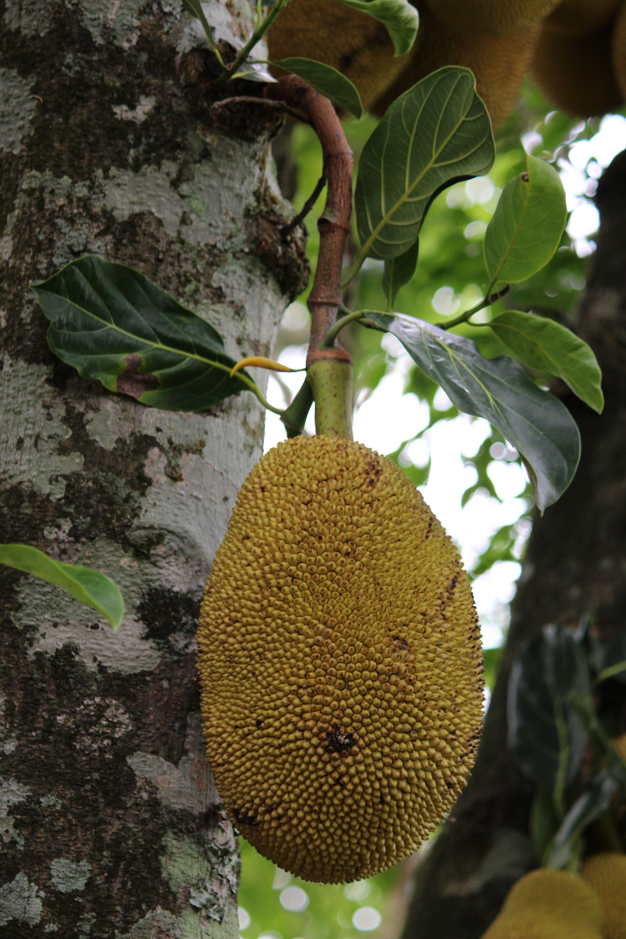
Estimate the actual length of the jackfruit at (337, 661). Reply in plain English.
Around 29.9 centimetres long.
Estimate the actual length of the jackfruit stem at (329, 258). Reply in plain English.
Around 28.1 centimetres long.
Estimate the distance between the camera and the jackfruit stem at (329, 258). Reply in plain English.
I'd estimate 99.9 centimetres.
